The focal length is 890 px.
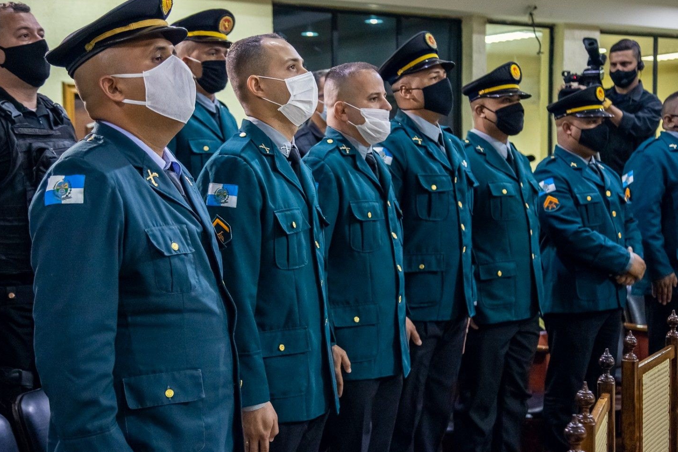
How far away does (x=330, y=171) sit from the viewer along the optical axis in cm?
257

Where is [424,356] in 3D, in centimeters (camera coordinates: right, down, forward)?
(27, 42, 283)

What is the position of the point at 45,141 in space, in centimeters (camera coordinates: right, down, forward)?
(-87, -25, 264)

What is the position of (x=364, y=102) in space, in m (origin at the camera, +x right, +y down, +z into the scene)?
(0.08, -0.37, 2.71)

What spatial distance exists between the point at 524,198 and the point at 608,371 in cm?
116

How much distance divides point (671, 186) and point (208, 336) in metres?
3.15

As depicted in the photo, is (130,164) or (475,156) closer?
(130,164)

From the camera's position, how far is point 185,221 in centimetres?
163

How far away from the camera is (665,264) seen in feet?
13.1

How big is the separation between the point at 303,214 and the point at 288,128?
10.1 inches

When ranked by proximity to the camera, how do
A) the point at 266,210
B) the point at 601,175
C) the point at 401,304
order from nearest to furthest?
1. the point at 266,210
2. the point at 401,304
3. the point at 601,175

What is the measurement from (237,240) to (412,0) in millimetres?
4668

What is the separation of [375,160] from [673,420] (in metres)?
1.15

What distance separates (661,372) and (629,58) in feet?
9.20

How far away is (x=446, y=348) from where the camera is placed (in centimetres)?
293

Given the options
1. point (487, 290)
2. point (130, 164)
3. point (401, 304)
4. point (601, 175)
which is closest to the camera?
point (130, 164)

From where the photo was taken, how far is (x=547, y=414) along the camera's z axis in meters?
3.51

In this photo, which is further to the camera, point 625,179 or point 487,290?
point 625,179

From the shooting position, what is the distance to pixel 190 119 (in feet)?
9.57

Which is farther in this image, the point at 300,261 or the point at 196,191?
the point at 300,261

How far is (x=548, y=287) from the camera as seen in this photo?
3.61 m

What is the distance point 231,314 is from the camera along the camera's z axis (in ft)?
5.58

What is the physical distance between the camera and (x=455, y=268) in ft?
9.58
